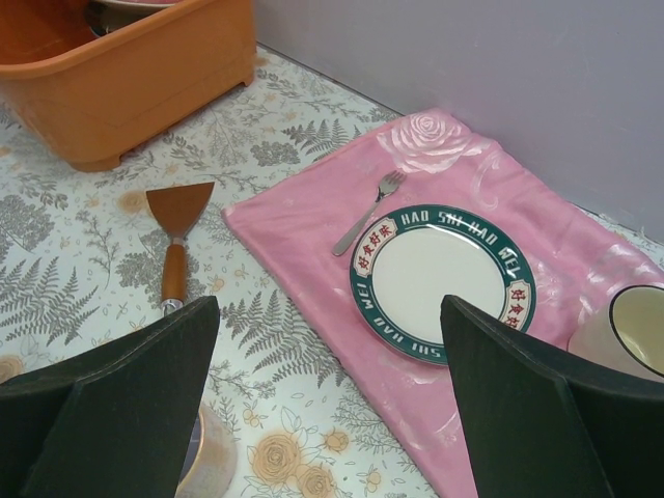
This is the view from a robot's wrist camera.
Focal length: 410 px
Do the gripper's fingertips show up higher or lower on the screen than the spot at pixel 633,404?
higher
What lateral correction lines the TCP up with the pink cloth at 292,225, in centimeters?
4.9 cm left
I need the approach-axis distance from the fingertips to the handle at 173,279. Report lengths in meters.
0.177 m
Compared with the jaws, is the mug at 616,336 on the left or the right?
right
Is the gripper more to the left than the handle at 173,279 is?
no
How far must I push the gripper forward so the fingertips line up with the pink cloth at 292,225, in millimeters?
265 mm
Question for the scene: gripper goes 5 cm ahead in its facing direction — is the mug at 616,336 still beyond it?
yes
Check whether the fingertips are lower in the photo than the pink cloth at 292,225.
yes
